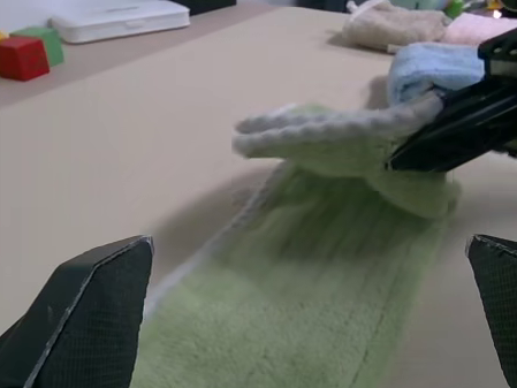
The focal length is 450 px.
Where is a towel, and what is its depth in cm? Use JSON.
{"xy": [270, 335], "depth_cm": 20.6}
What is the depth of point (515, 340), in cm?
8.3
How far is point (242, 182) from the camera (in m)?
0.329
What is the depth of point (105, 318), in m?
0.076
